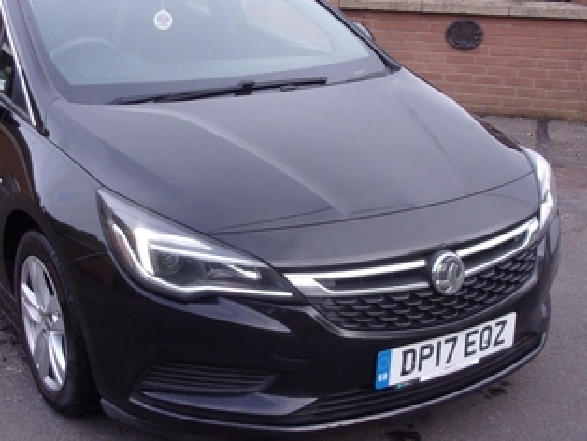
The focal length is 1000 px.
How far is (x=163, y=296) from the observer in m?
3.03

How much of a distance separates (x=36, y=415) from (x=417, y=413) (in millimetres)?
1379

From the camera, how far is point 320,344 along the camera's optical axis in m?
3.02

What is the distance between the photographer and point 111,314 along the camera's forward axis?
3138 mm

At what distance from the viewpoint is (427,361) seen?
320cm

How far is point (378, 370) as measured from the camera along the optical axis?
3.11m

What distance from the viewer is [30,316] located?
3.71 m

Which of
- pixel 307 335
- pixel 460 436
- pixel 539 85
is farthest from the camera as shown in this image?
pixel 539 85

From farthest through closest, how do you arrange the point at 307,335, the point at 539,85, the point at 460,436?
the point at 539,85, the point at 460,436, the point at 307,335

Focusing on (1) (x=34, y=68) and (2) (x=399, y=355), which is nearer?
(2) (x=399, y=355)

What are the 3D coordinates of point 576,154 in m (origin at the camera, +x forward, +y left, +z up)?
(7.43, -2.07, 0.49)

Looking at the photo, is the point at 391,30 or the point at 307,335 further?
the point at 391,30

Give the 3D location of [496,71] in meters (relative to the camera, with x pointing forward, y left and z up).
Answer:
(8.40, -1.68, 1.24)

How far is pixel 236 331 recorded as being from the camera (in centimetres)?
300

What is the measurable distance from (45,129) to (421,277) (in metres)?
1.47

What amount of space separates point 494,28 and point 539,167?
4705 mm

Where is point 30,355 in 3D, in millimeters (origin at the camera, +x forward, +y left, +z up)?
(3758, 998, -516)

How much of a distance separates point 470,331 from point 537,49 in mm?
5461

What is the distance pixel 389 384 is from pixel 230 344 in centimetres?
53

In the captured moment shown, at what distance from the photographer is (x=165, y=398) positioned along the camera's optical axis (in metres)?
3.12

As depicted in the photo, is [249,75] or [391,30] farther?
[391,30]

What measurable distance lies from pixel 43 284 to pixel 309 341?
110cm

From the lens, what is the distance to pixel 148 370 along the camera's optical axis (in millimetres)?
3118
